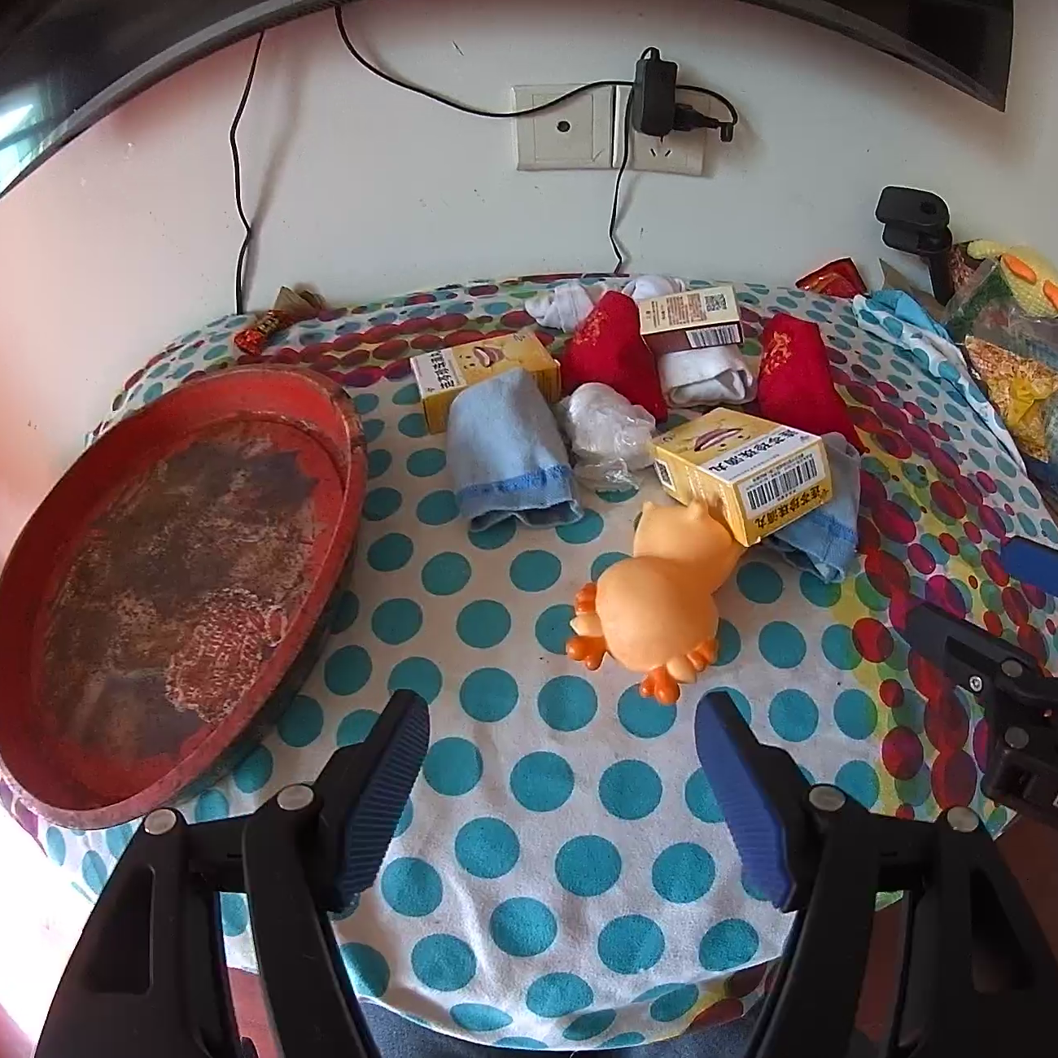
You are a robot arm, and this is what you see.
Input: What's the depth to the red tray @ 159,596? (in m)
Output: 0.226 m.
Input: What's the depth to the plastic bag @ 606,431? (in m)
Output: 0.249 m.
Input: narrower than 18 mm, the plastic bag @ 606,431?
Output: No.
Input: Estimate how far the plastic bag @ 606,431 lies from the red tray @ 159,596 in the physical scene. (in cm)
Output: 27.7 cm.
